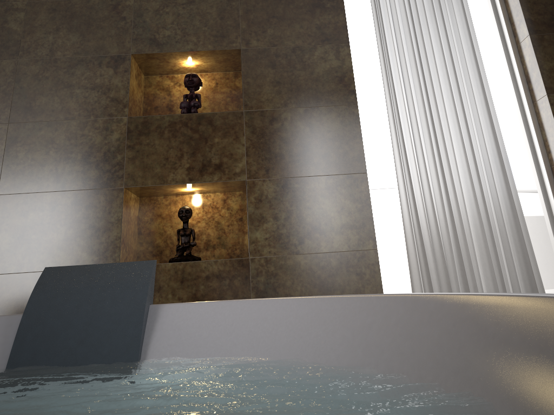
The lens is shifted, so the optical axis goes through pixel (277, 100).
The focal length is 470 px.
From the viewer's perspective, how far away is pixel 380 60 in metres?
2.46

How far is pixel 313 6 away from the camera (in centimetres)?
262

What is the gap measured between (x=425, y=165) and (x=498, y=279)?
1.89 ft

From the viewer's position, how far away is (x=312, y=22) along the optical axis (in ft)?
8.47

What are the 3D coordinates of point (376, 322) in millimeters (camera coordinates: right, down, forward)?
(196, 438, 919)

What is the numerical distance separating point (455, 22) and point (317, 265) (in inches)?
58.1

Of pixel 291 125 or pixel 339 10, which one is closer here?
pixel 291 125

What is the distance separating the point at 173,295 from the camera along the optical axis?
2.07 meters

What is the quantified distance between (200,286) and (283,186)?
0.58m

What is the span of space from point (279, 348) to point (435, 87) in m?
1.72

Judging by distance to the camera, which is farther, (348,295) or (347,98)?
(347,98)

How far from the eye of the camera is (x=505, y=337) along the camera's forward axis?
641 mm

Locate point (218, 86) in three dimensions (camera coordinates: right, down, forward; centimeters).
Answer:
(-34, -8, 275)

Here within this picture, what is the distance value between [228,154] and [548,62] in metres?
1.78

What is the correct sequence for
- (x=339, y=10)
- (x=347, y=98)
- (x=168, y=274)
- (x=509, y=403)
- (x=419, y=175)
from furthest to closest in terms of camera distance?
1. (x=339, y=10)
2. (x=347, y=98)
3. (x=419, y=175)
4. (x=168, y=274)
5. (x=509, y=403)

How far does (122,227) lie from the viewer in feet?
7.14

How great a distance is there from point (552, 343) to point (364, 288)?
1637 mm

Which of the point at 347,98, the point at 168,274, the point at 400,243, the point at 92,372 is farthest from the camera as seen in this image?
the point at 400,243

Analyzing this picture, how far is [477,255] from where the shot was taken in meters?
2.14

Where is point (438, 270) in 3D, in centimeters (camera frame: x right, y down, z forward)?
(71, 75, 207)

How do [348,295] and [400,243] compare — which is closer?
[348,295]

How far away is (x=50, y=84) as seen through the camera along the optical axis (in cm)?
242

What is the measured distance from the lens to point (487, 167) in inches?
88.7
